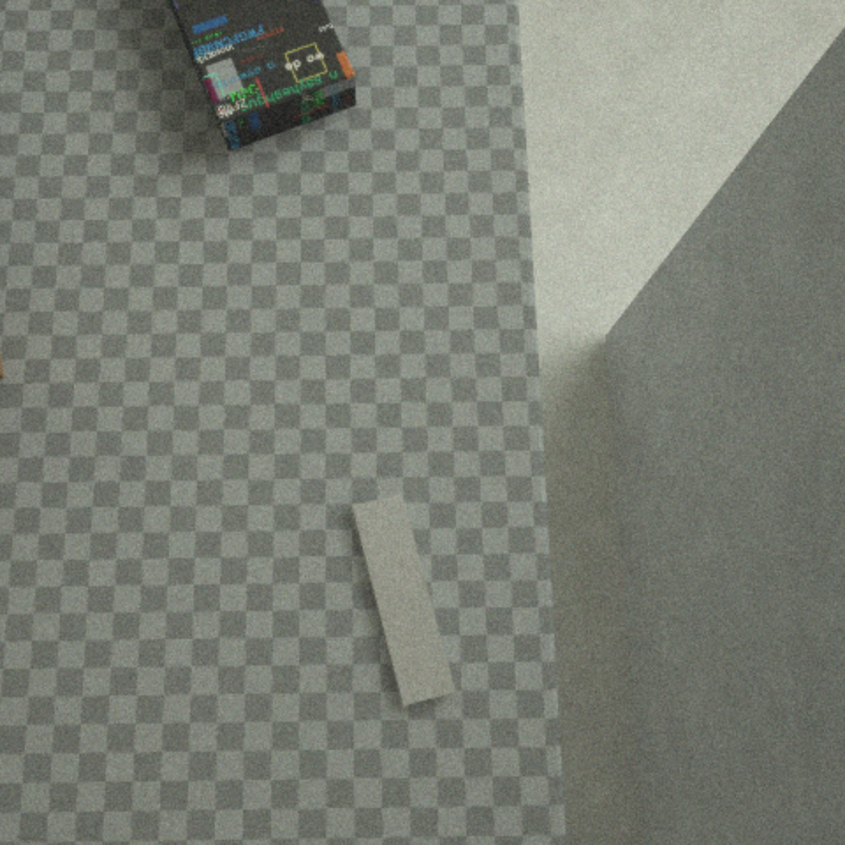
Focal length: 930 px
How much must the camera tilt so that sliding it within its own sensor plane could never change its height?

Approximately 13°

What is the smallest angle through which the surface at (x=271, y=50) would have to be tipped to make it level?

Approximately 0°

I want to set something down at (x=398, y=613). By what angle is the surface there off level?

Approximately 0°

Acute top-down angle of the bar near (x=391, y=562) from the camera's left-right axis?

Approximately 75°

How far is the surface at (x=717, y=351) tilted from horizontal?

Approximately 90°

